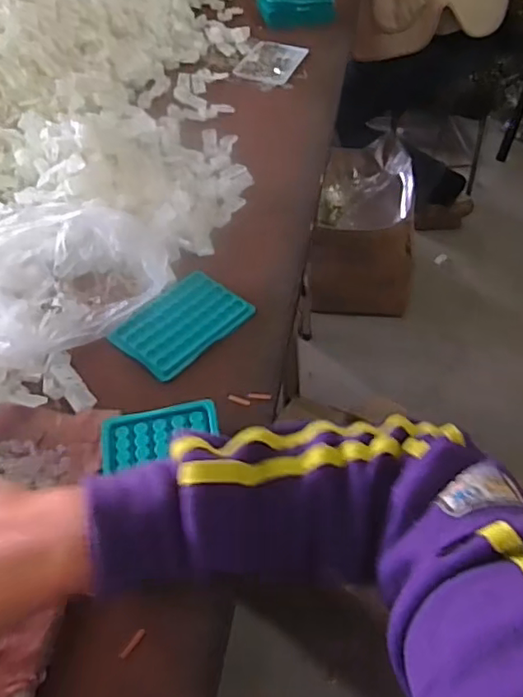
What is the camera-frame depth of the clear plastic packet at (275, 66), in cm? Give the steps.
Edges: (233, 72), (308, 50)
Physical size across the view: about 13.5 cm
Apparent size = sqrt((308 - 233)^2 + (72 - 50)^2) = 78 px
Focal length: about 600 px
Depth = focal length * physical size / apparent size = 600 * 13.5 / 78 = 103.8 cm
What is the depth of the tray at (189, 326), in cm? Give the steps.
Edges: (134, 361), (226, 287)
Physical size across the view: about 12.3 cm
Apparent size = sqrt((226 - 134)^2 + (361 - 287)^2) = 118 px
Depth = focal length * physical size / apparent size = 600 * 12.3 / 118 = 62.5 cm
